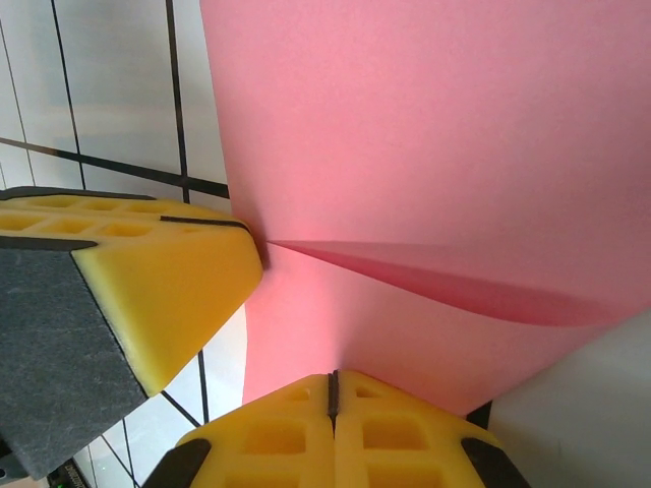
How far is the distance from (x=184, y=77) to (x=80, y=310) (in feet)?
0.237

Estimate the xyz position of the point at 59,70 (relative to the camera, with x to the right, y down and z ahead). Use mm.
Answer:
(-123, -82, 184)

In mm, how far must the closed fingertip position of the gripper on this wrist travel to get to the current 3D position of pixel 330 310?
20

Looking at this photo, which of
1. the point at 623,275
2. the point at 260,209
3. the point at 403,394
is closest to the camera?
the point at 623,275

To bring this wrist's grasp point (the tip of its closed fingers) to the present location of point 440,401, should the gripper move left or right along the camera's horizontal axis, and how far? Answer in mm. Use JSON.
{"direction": "right", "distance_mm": 20}

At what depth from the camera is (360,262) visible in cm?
8.5

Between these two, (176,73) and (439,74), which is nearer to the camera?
(439,74)

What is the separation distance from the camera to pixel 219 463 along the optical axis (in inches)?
2.31

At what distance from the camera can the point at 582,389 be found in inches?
2.38

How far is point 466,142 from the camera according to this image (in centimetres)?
6.4

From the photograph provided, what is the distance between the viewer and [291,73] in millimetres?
86

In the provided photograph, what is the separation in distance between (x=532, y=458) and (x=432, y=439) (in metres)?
0.020

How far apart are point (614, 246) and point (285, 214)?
6.6 cm

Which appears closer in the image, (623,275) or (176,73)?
(623,275)

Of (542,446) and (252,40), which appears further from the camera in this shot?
(252,40)

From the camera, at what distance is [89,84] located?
16.5 centimetres

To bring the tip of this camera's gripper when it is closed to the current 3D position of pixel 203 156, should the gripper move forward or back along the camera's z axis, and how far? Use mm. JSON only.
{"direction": "forward", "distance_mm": 24}

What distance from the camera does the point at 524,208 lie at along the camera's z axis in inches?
2.39

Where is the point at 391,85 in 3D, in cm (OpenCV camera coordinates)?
(1.2, -2.9, 7.1)

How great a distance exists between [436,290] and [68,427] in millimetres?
83

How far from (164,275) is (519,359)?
70 millimetres

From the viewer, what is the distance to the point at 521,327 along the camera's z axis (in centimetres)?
6.4

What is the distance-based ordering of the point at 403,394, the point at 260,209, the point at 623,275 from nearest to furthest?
1. the point at 623,275
2. the point at 403,394
3. the point at 260,209

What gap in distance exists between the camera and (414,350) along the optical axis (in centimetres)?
7.9

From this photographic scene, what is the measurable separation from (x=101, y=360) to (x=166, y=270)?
0.022 meters

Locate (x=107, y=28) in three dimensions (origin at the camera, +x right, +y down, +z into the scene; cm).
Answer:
(-7.8, -7.8, 14.2)

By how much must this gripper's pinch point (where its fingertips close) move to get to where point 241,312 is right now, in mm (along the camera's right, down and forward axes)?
(-28, -15, 30)
